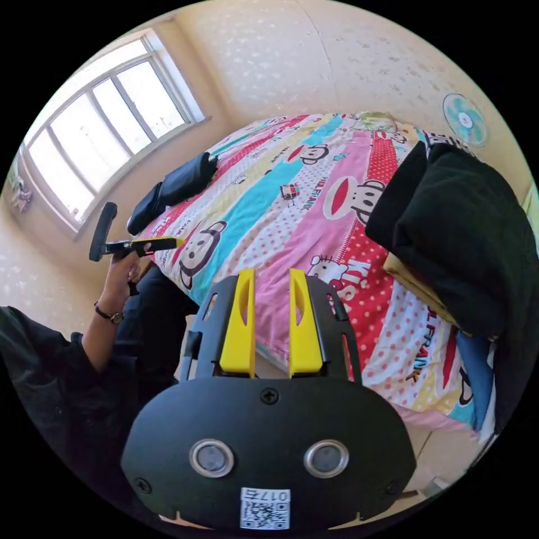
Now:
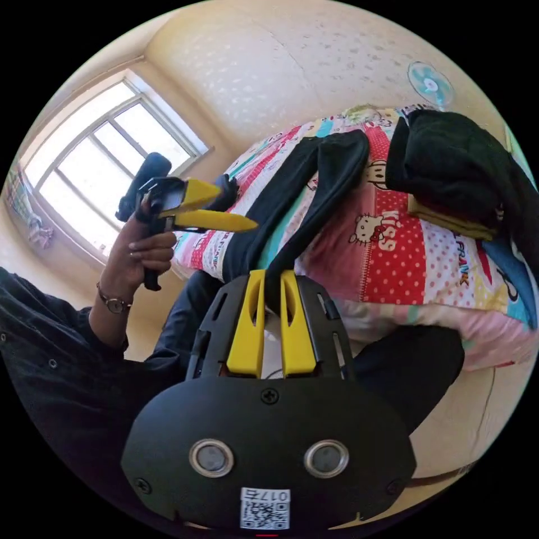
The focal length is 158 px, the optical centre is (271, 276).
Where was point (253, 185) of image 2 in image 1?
[229, 172]
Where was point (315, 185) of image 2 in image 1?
[290, 192]
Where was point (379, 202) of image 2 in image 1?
[352, 242]
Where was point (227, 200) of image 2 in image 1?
[196, 186]
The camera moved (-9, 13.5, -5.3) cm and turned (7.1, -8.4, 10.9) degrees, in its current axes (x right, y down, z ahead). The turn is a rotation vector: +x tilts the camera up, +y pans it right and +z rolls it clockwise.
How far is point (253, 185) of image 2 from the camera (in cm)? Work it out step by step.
Same point in image 1: (229, 172)
Lens distortion: too large to triangulate
Estimated depth ~ 83.1 cm
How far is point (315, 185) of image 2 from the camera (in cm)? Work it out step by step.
Same point in image 1: (290, 192)
Lens distortion: too large to triangulate
Estimated depth ~ 55.0 cm
